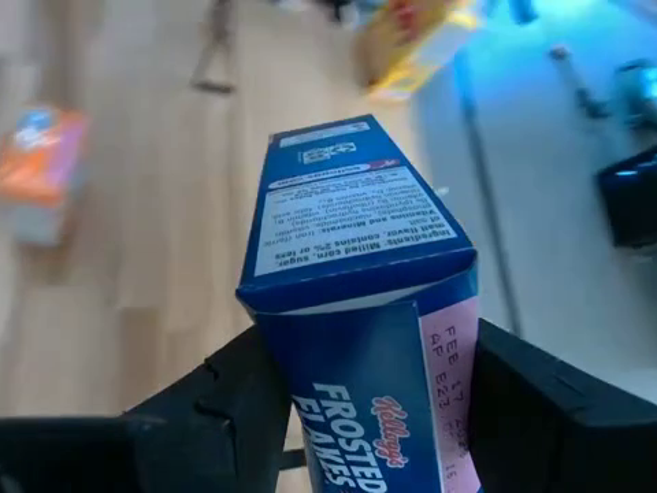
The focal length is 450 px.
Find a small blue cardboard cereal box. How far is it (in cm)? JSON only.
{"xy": [357, 289], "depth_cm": 7.6}
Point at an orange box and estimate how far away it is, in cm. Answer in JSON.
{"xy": [39, 171], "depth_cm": 30.6}
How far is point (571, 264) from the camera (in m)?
2.260
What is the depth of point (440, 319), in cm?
7.7
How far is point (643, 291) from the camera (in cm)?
250.7
